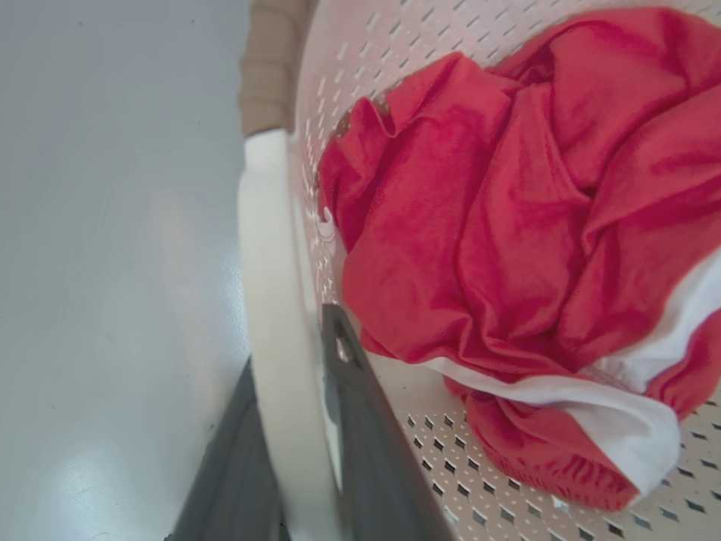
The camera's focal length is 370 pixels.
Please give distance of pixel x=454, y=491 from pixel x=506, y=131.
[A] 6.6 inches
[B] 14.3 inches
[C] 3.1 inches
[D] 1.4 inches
A
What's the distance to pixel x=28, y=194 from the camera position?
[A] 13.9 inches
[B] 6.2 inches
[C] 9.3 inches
A
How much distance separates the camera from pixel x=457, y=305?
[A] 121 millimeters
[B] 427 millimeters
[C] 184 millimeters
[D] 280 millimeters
C
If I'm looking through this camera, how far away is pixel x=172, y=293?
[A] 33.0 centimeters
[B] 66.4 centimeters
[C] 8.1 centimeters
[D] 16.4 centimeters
A
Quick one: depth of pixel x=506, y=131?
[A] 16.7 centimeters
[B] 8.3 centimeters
A
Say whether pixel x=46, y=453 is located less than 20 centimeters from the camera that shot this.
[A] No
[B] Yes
A
